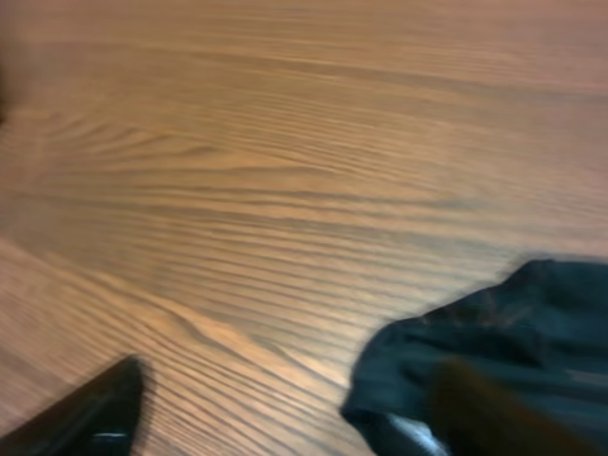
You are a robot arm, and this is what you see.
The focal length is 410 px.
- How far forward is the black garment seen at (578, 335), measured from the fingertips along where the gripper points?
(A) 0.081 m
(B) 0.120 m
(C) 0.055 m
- A
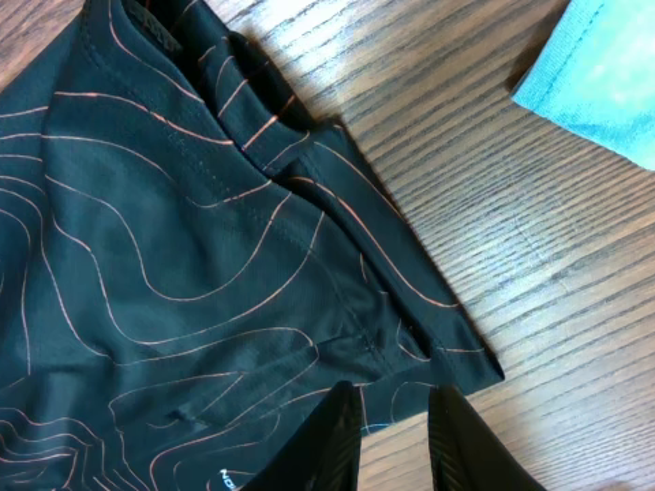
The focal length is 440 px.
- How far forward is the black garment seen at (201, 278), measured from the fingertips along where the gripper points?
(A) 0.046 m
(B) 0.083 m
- B
